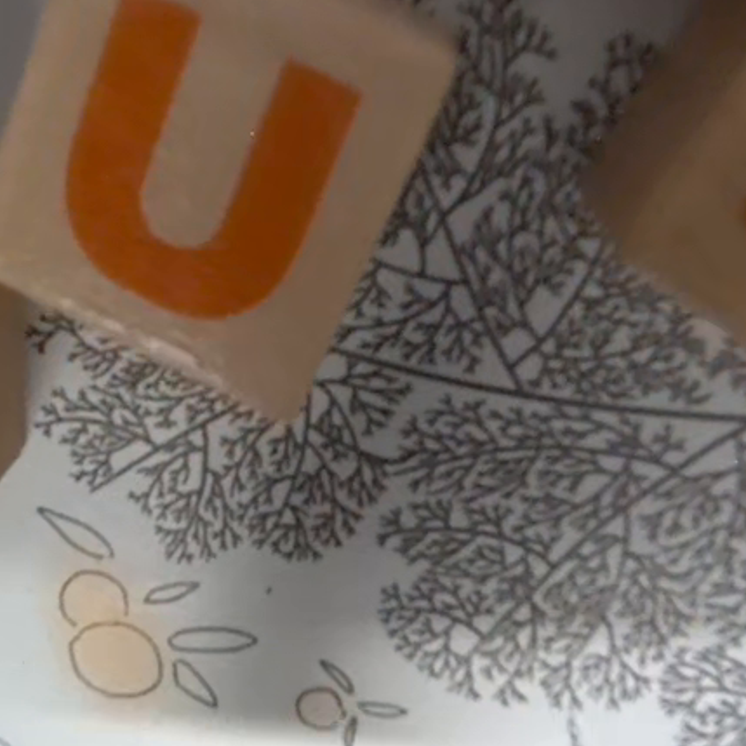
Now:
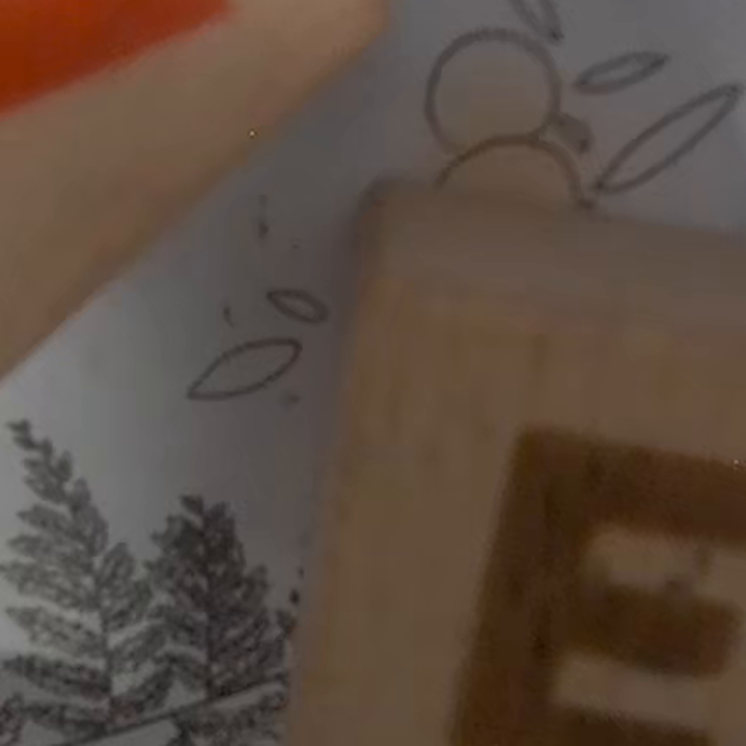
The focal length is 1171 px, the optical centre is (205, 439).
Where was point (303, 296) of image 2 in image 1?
out of view
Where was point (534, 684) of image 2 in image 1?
out of view
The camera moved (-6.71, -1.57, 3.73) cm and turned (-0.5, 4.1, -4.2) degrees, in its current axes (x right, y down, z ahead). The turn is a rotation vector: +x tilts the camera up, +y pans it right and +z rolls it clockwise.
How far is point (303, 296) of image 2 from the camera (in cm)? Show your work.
Match in image 1: out of view, so can't triangulate
Estimated depth ≈ 8.8 cm
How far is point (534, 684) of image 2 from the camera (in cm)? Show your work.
Match in image 1: out of view, so can't triangulate
Estimated depth ≈ 6.3 cm
